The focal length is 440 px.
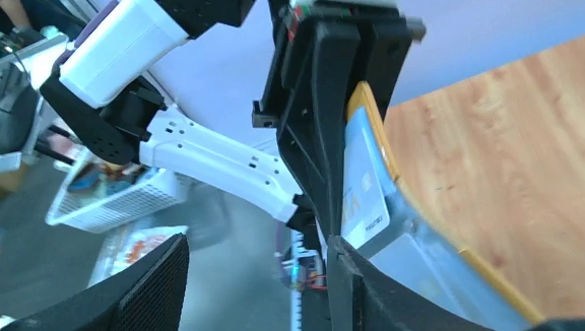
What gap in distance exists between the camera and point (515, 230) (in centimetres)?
52.4

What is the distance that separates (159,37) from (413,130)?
0.473 meters

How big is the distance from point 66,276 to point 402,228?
107.33 inches

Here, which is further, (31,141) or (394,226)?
(31,141)

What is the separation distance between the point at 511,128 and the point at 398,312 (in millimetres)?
623

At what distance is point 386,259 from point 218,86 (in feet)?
2.093

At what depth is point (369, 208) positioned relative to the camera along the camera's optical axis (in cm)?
22.4

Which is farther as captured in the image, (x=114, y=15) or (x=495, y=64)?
(x=495, y=64)

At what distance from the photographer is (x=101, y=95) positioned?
0.437 metres

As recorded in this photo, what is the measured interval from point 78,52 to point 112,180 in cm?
56.1

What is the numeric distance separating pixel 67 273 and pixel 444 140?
248.6 cm

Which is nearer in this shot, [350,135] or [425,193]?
[350,135]

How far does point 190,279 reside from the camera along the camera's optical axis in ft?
2.396

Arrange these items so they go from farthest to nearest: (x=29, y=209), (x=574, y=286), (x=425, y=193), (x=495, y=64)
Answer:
(x=29, y=209), (x=495, y=64), (x=425, y=193), (x=574, y=286)

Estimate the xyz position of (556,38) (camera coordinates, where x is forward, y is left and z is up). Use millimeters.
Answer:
(717, -418, 202)

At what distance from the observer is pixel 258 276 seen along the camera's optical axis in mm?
663

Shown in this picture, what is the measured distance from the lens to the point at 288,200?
504 mm

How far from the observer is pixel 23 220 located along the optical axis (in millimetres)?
3289

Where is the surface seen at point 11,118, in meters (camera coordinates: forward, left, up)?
(0.531, 0.350, 0.059)

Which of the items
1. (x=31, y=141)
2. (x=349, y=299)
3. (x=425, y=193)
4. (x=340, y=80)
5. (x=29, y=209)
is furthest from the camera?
(x=29, y=209)

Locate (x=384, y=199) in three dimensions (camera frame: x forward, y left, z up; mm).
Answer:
(212, -44, -17)

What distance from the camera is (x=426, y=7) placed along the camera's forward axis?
2.268ft

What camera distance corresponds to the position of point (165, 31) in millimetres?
354
